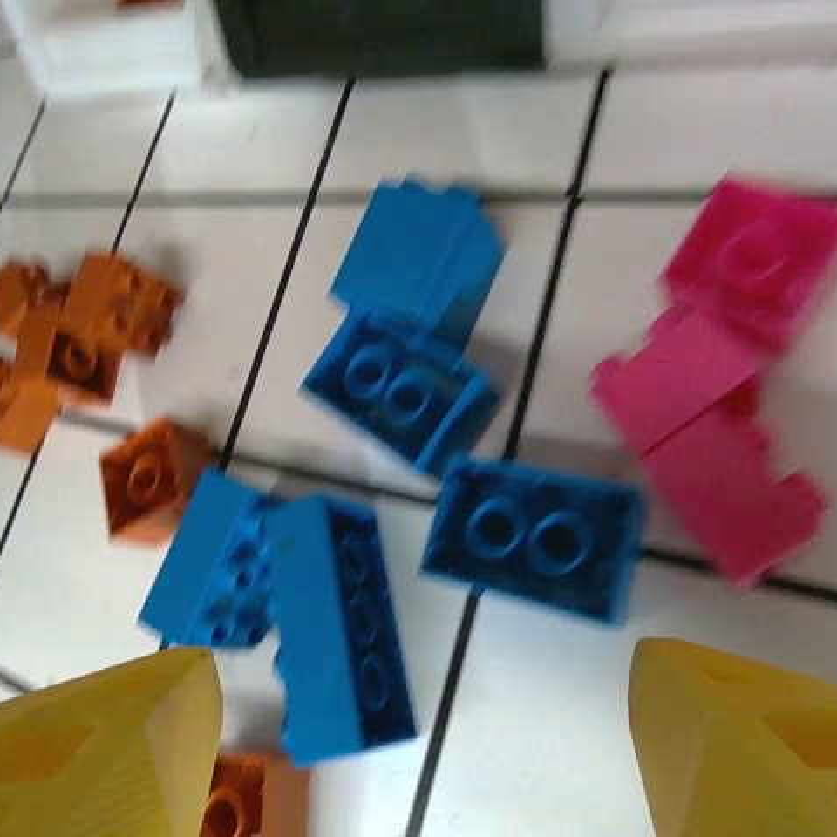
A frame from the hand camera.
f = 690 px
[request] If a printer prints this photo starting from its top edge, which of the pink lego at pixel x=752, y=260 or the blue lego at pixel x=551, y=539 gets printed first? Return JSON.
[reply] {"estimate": "the pink lego"}
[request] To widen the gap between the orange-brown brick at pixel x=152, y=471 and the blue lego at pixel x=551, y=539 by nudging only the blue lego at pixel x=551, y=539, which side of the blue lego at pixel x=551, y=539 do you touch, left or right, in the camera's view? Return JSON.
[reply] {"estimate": "left"}
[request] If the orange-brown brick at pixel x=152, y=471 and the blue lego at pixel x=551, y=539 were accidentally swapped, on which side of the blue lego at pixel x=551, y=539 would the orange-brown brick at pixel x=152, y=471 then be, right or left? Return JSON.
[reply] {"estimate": "right"}
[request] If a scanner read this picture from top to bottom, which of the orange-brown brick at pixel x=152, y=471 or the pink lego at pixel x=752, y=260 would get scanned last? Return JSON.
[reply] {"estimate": "the orange-brown brick"}
